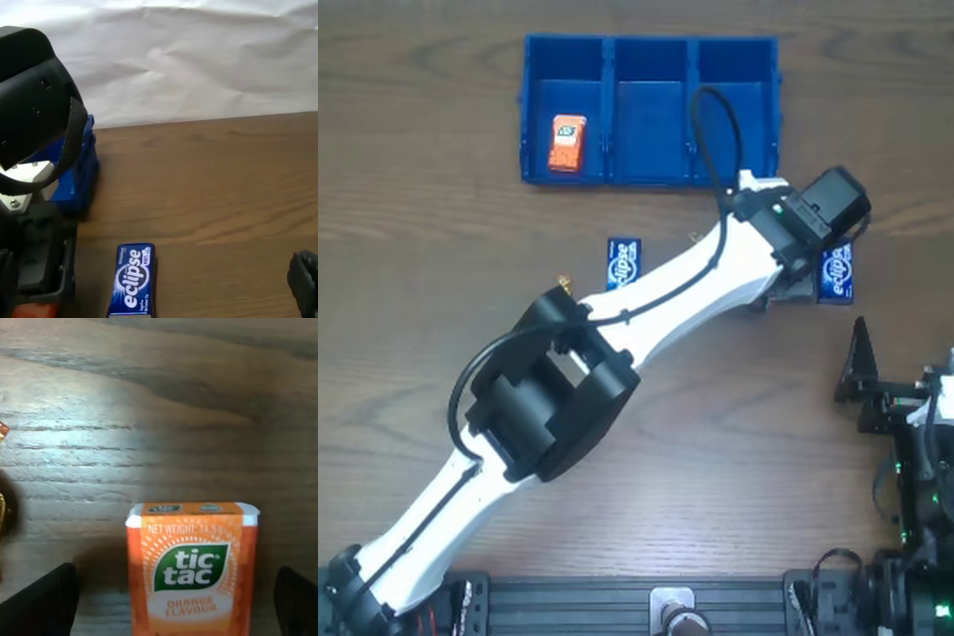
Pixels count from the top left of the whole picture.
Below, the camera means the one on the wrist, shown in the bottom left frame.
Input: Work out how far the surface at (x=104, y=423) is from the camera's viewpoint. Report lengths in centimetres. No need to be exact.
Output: about 9 cm
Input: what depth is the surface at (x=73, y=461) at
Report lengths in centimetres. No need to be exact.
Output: about 10 cm
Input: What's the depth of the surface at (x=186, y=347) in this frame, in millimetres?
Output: about 90 mm
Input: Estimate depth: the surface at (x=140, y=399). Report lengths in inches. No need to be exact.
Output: about 4 in
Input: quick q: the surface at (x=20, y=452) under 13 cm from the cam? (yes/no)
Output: yes
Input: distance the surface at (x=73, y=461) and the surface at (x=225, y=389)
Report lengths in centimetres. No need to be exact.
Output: about 6 cm
